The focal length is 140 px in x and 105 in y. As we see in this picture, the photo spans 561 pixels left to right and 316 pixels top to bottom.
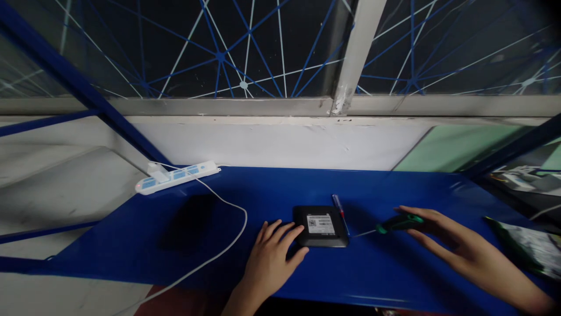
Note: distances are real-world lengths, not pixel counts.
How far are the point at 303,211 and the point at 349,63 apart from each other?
49.8cm

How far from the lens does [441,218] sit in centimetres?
20.1

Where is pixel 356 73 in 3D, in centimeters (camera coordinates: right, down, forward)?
(17.5, -27.7, 34.6)

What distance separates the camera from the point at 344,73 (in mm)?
350

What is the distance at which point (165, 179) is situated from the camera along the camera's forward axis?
450 millimetres

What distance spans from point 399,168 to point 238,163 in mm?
621

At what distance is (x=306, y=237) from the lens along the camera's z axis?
0.30m

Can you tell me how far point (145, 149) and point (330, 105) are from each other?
0.68 m

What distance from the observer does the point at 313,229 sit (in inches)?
12.37

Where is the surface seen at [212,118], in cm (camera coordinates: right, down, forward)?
(-24.2, -16.3, 45.1)

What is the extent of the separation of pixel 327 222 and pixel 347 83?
473 millimetres

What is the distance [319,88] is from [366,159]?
0.35m

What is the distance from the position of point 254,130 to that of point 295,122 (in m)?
0.13

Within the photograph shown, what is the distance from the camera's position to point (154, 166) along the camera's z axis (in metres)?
0.43

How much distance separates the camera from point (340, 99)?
40.1cm

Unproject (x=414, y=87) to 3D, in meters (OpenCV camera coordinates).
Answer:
(0.384, -0.271, 0.412)

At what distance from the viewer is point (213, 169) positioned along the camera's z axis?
513 millimetres

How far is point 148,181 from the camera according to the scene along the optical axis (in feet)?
1.52
